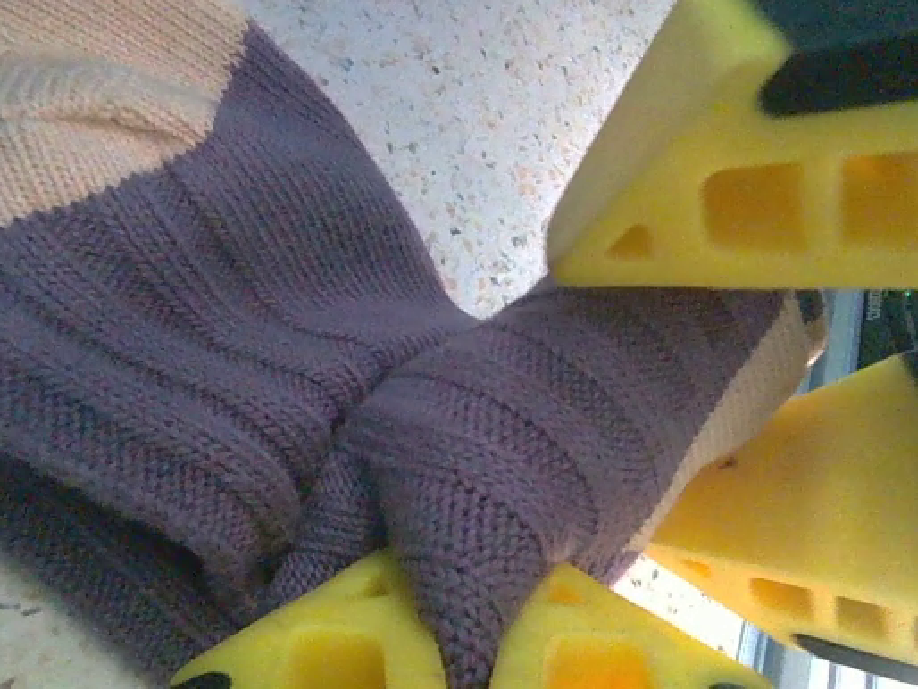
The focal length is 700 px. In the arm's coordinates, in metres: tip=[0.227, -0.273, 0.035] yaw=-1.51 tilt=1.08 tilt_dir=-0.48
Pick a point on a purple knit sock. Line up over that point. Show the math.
Purple knit sock: at (208, 332)
Where the gripper would land: (349, 606)
Offset right in the image ≈ -0.034 m
Offset up in the image ≈ 0.034 m
Image right, in the arm's axes = (cos(yaw), sin(yaw)) = (cos(-1.51), sin(-1.51)) = (0.061, -0.998)
Image up, in the arm's axes = (-sin(yaw), cos(yaw)) = (0.998, 0.061)
Move = offset right × image right + offset up × image up = -0.034 × (0.061, -0.998) + 0.034 × (0.998, 0.061) = (0.032, 0.036) m
New position = tip + move = (0.227, -0.273) + (0.032, 0.036) = (0.259, -0.237) m
Distance to move = √(0.032² + 0.036²) = 0.048 m
Lined up to begin with (within 0.02 m)? 0.048 ≥ 0.02, so no
